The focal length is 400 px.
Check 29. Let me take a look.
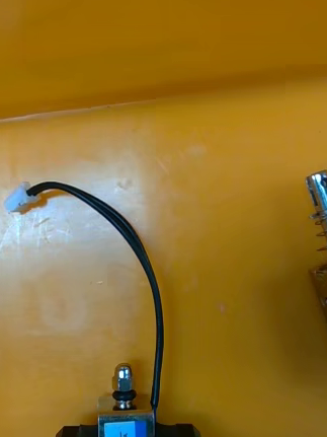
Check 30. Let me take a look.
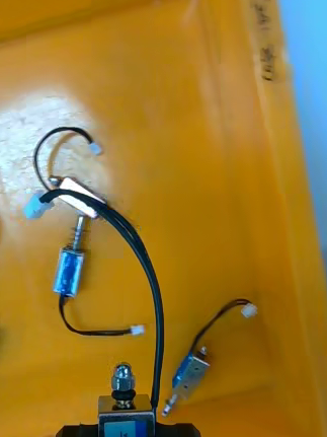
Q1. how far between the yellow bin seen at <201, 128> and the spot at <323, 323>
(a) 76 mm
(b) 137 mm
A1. b

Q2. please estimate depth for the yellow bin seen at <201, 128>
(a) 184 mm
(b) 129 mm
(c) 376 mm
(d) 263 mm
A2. d

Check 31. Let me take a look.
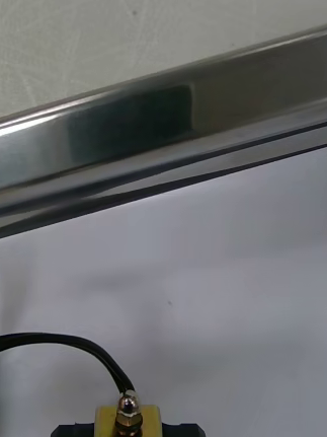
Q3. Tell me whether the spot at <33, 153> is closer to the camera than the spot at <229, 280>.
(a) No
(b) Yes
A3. b

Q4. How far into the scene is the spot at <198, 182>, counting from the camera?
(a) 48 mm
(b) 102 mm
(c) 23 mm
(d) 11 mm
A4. b

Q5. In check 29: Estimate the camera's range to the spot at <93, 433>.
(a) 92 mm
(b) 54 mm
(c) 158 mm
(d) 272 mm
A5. a

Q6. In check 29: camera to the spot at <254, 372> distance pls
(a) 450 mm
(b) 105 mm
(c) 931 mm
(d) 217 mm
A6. b

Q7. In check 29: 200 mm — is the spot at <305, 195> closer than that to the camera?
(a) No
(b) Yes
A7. b

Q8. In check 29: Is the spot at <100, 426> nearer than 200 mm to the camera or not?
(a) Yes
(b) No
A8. a

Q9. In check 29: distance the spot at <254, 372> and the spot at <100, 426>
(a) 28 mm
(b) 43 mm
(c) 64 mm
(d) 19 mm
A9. b

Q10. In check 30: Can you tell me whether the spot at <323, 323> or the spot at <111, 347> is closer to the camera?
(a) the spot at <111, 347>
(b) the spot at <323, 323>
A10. b

